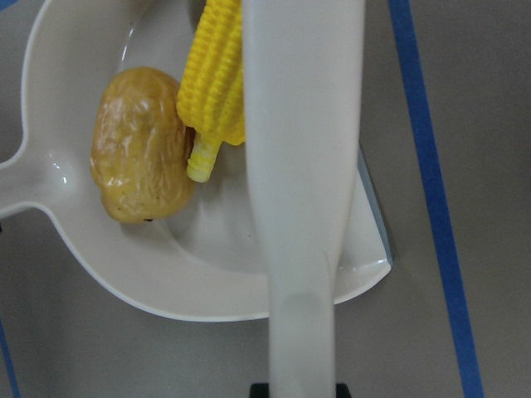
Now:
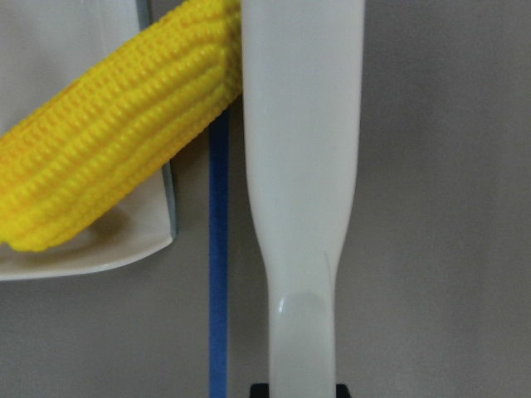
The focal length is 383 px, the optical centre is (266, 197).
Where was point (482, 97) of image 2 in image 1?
out of view
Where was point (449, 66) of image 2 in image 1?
out of view
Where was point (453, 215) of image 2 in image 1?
out of view
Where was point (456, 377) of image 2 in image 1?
out of view
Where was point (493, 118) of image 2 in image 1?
out of view
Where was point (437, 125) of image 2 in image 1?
out of view
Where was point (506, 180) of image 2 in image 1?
out of view
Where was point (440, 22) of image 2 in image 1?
out of view
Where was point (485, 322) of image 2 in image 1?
out of view
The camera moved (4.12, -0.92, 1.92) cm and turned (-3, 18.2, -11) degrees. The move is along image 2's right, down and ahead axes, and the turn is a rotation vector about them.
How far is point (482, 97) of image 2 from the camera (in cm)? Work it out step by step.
Same point in image 1: out of view, so can't triangulate
Depth ≈ 18.1 cm
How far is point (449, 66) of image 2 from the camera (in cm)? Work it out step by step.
Same point in image 1: out of view, so can't triangulate
Depth ≈ 18.0 cm
